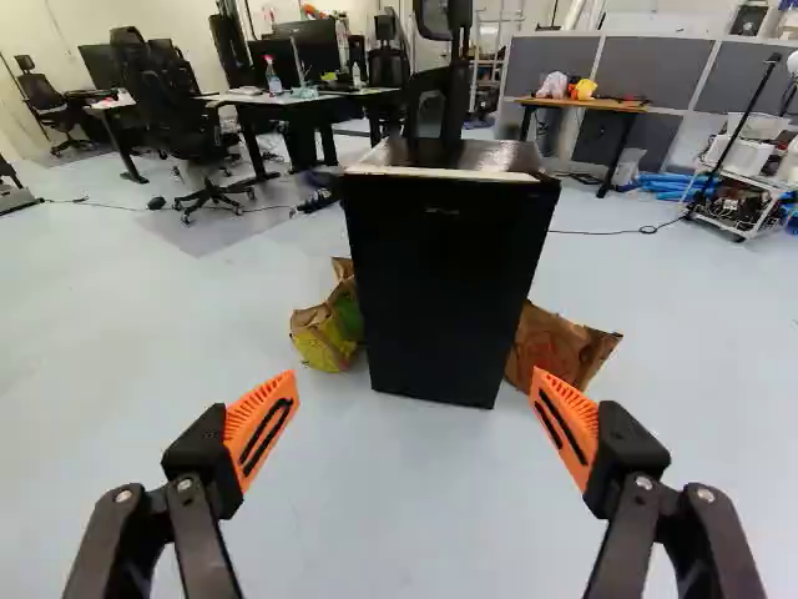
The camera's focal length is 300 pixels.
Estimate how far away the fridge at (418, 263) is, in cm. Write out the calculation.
Actual size ≈ 44.8 cm
Edge pixels: (350, 253), (532, 280)
Apparent size = √((532 − 350)² + (280 − 253)²) = 184 px
Depth = focal length × actual size ÷ apparent size = 300 × 44.8 ÷ 184 = 73.0 cm
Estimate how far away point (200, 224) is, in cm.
231.2
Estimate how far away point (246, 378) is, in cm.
117.7
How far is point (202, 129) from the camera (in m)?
1.927
